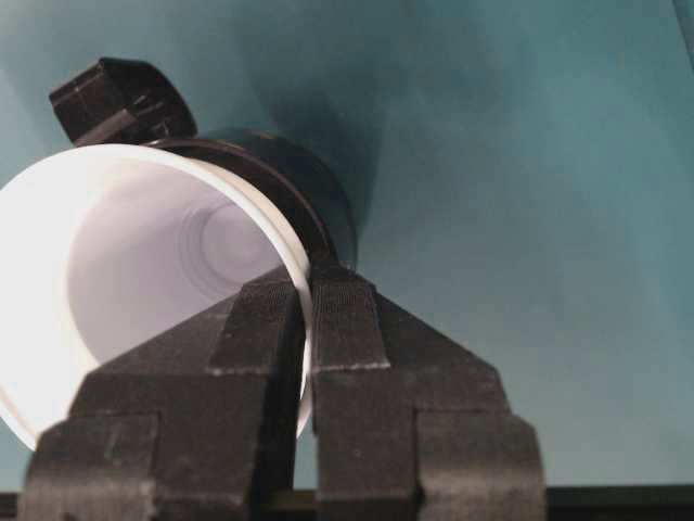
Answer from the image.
1. Between the surface at (639, 90) and the cup holder near (292, 173), which is further from where the shot was taken? Tell me briefly.
I think the surface at (639, 90).
2. Checking: how far is the cup holder near (292, 173) from the surface at (633, 173)? Tell me briefly.
Looks like 4.5 in.
3. Does the surface at (140, 87) or the surface at (313, 105) sit farther from the camera? Tell me briefly.
That would be the surface at (313, 105).
4. How much distance separates the camera from the surface at (633, 173)? Tell me briefly.
It's roughly 9.0 in from the lens.
5. What distance separates the surface at (489, 228) from the camera? Tell me briefly.
I'd estimate 9.4 in.
6. How far is the surface at (510, 32) from me, looking through this camera? Tell me briefly.
Maybe 8.7 in.
